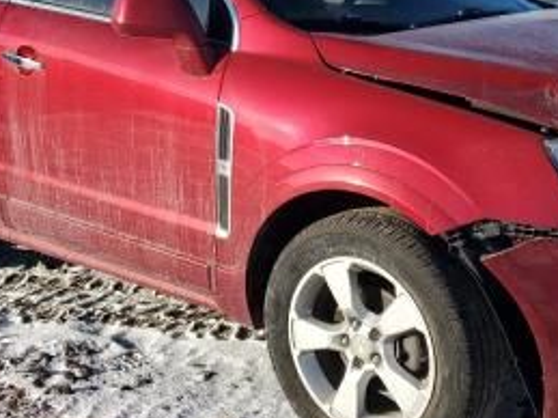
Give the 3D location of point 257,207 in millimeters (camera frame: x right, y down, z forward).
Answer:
(-66, -4, 3375)

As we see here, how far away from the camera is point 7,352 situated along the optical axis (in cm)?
413

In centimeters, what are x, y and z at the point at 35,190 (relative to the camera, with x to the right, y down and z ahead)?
(-93, -7, 416)

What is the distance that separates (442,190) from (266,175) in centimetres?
63

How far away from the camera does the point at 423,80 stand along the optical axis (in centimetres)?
309

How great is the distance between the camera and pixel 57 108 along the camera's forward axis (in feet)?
13.1

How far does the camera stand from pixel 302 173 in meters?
3.22

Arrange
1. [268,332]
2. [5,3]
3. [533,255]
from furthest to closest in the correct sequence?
[5,3] → [268,332] → [533,255]

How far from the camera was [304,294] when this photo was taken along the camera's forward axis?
3.28 m

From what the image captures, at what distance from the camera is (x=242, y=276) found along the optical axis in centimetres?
351

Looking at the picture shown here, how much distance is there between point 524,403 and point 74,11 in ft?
7.01

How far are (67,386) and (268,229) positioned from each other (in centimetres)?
99

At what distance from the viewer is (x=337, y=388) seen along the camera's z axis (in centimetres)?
332

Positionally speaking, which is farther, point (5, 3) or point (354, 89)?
point (5, 3)

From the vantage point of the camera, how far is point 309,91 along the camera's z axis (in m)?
3.26

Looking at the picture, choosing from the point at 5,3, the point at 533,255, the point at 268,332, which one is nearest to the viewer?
the point at 533,255

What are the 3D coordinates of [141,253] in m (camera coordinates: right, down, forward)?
(-0.48, 0.16, 3.84)

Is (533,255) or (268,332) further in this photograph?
(268,332)

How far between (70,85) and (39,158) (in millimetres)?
351

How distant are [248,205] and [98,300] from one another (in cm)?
148

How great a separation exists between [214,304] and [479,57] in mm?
1232

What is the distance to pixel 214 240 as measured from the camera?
3553 millimetres

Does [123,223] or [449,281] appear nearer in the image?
[449,281]
